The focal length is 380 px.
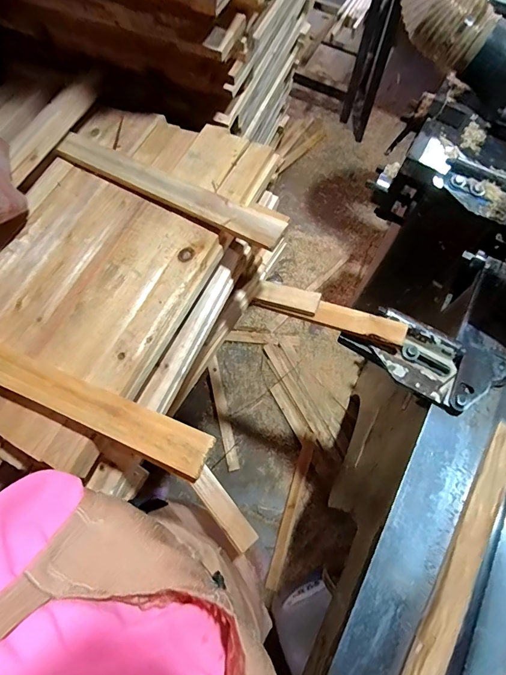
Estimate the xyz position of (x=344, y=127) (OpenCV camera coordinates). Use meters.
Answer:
(0.445, -1.020, 1.822)

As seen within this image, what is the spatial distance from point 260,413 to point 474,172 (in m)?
0.97

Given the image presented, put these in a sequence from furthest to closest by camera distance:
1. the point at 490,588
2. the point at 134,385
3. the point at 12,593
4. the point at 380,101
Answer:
1. the point at 380,101
2. the point at 490,588
3. the point at 134,385
4. the point at 12,593

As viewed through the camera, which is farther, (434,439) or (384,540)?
(434,439)

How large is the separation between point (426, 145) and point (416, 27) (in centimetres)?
22.8

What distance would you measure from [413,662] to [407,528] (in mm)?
151

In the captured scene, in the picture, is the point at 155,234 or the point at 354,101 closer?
the point at 155,234

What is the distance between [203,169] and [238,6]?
232 mm

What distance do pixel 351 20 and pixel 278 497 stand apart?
5.627 feet

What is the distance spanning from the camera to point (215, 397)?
1.37m

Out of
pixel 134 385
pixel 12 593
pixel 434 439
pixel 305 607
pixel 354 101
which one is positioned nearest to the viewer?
pixel 12 593

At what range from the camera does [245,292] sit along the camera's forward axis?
63.8cm

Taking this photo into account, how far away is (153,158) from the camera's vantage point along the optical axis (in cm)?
55.7

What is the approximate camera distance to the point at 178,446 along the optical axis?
352 millimetres

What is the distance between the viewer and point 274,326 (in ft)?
4.88

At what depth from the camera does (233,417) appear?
1367 millimetres

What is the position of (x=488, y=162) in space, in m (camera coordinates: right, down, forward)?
(0.500, -0.371, 0.796)

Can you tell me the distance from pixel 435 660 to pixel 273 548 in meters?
0.81

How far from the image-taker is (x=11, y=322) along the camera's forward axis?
0.47 m

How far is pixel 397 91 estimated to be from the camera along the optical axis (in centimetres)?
194.4

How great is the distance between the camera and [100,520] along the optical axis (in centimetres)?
27.3

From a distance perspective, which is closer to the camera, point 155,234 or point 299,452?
point 155,234

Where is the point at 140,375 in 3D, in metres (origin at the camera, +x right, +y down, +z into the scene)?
(-0.130, 0.044, 0.435)
